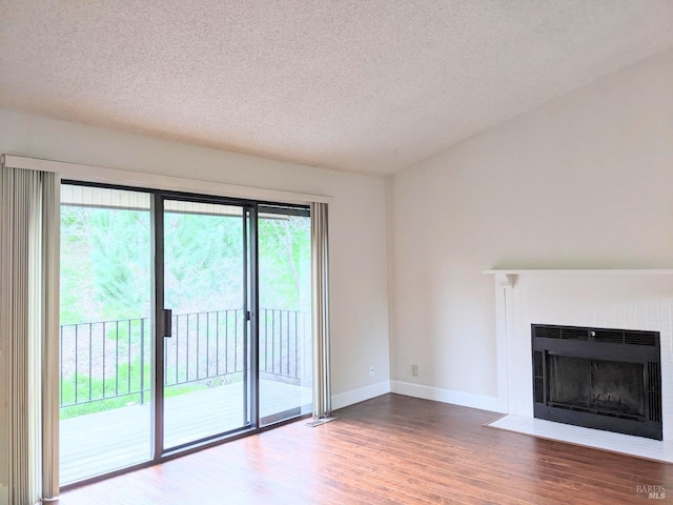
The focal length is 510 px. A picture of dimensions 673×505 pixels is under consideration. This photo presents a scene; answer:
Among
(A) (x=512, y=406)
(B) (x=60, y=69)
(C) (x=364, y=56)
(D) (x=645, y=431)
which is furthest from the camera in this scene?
(A) (x=512, y=406)

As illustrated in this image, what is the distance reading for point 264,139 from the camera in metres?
4.24

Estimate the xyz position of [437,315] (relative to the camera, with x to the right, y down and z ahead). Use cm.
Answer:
(109, 67, 548)

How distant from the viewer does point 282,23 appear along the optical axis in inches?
112

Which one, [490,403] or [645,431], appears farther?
[490,403]

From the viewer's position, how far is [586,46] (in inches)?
148

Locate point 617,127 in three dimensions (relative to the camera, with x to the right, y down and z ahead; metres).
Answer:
(2.41, -1.07, 4.36)

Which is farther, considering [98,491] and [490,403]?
[490,403]

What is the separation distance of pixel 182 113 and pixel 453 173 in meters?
2.94

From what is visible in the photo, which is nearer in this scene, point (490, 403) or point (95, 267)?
point (95, 267)

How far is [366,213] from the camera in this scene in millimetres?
5672

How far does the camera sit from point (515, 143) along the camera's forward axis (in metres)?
4.94

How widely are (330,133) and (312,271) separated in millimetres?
1339

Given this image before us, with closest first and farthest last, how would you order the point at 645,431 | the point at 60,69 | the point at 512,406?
1. the point at 60,69
2. the point at 645,431
3. the point at 512,406

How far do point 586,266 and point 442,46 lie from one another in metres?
2.39

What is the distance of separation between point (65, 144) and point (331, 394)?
329 cm

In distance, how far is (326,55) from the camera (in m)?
3.25

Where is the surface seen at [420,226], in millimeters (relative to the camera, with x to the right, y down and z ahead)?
(927, -286, 5641)

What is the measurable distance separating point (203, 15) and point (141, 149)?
4.70ft

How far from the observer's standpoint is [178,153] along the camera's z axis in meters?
3.99

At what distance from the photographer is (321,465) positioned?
371cm

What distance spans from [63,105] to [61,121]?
0.20 m

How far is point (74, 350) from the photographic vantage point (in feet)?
12.0
